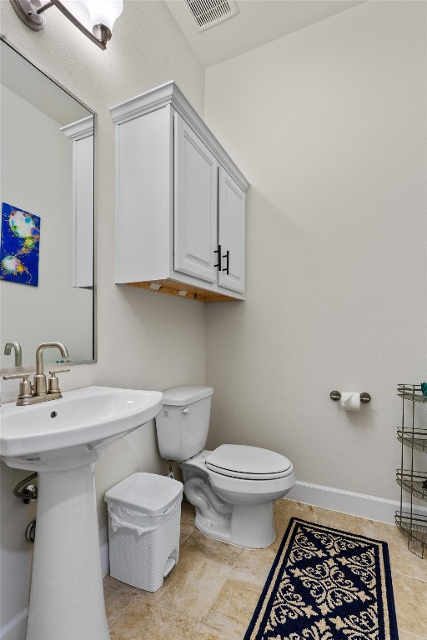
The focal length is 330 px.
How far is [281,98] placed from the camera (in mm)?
2127

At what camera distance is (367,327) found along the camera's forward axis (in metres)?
1.89

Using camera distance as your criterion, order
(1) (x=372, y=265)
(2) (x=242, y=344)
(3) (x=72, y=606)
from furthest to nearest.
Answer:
1. (2) (x=242, y=344)
2. (1) (x=372, y=265)
3. (3) (x=72, y=606)

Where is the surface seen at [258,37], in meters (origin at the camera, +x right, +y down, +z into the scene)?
(0.29, -1.81, 2.14)

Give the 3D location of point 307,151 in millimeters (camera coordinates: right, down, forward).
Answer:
(576, -1037, 2053)

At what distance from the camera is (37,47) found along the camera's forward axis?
1169mm

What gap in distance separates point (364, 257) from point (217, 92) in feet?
5.09

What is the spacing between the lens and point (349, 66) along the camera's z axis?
1.96 meters

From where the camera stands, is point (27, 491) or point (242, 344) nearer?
point (27, 491)

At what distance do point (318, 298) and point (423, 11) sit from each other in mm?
1622

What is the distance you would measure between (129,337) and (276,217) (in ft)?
3.98

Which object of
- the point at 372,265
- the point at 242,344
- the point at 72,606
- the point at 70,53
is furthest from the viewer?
the point at 242,344

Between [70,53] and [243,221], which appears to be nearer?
[70,53]

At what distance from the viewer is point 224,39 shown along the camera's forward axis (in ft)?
7.08

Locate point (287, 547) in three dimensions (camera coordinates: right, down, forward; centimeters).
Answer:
(35, 110, 161)

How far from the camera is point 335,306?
77.4 inches

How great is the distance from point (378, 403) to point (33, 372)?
67.6 inches

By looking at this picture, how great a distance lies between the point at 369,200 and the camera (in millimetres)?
1891

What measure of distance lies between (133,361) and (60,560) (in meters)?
0.82

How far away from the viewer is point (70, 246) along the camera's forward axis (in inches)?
51.1

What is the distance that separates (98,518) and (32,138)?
1.48m

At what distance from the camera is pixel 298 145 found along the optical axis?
2078 millimetres

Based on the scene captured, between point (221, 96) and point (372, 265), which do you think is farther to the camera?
point (221, 96)
